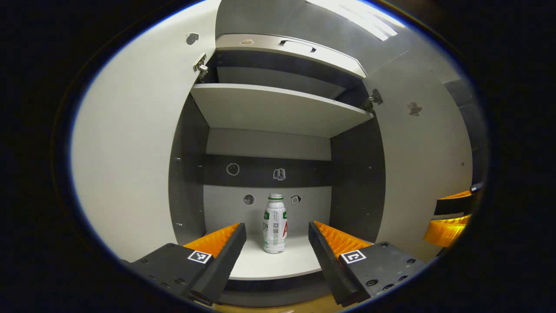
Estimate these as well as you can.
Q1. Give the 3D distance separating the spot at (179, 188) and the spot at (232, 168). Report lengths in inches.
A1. Around 9.8 in.

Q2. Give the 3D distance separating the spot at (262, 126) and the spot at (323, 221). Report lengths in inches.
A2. Around 20.6 in.

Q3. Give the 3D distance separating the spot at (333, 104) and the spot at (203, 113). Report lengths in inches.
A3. Around 14.8 in.

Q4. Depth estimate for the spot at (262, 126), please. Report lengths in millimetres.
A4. 490 mm.

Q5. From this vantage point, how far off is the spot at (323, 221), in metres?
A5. Depth: 0.538 m.

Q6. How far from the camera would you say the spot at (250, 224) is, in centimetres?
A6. Roughly 46.7 cm.

